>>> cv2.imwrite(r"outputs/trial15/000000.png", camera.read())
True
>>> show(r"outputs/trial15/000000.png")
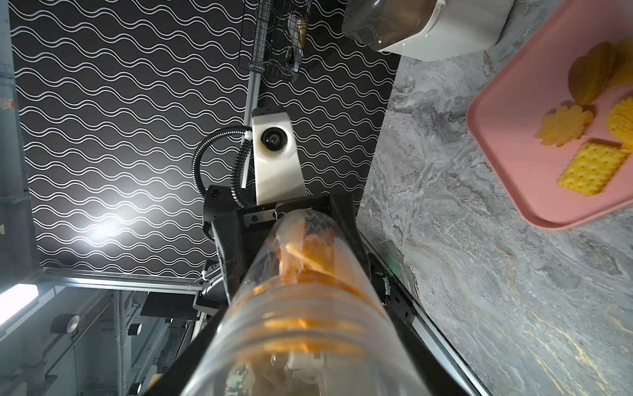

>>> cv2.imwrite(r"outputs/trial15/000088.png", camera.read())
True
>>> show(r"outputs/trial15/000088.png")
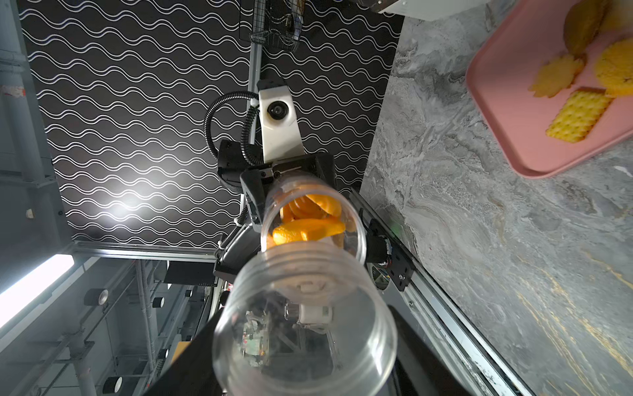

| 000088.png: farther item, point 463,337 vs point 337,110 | Point 337,110. |
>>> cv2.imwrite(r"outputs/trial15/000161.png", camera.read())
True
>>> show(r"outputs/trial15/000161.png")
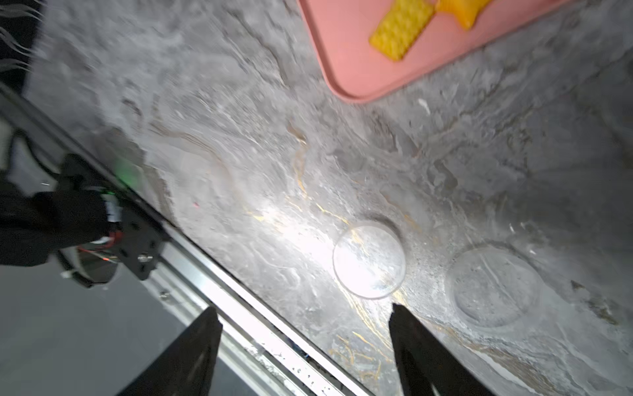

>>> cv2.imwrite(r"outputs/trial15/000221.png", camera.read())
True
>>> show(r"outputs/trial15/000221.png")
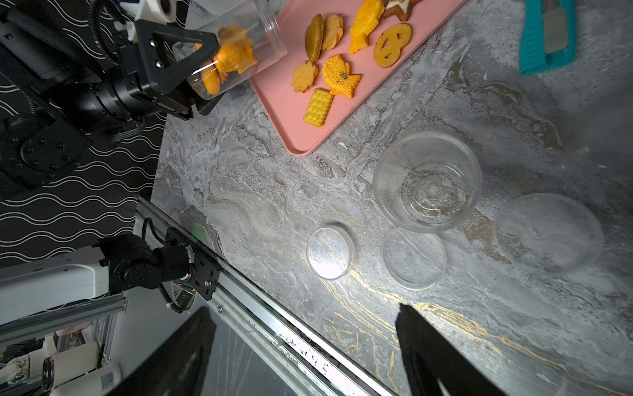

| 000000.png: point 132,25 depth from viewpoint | 54 cm. |
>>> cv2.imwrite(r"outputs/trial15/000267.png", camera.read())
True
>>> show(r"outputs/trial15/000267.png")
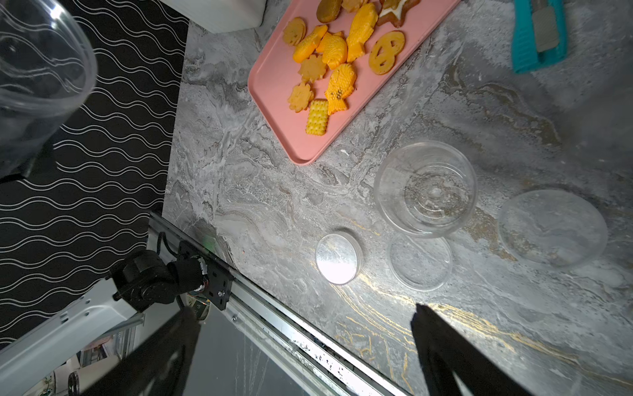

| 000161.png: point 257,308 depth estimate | 25 cm. |
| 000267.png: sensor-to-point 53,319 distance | 32 cm. |
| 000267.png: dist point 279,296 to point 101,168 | 55 cm. |
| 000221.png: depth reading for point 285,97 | 36 cm. |
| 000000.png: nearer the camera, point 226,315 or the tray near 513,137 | Point 226,315. |
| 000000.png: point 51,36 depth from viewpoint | 52 cm. |
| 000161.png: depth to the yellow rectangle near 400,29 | 18 cm. |
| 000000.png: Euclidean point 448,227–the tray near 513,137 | 16 cm. |
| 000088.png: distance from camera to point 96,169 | 66 cm. |
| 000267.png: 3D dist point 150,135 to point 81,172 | 17 cm. |
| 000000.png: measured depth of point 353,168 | 76 cm. |
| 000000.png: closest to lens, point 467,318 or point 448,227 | Point 467,318. |
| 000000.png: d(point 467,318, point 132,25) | 90 cm. |
